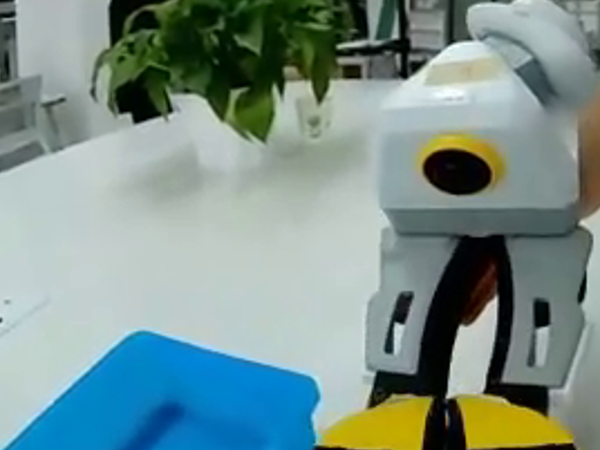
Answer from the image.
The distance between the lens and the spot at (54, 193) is 72.1 centimeters.
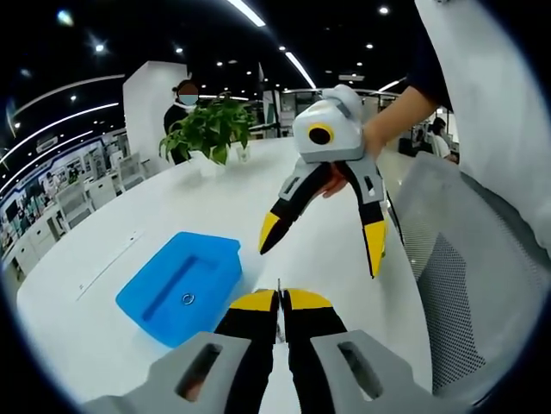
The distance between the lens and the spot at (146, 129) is 227.2 centimeters.
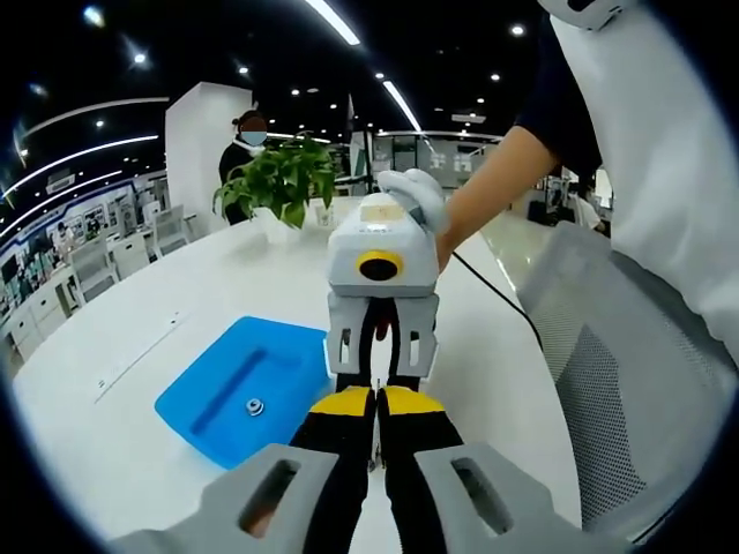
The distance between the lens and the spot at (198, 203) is 237.8 centimeters.
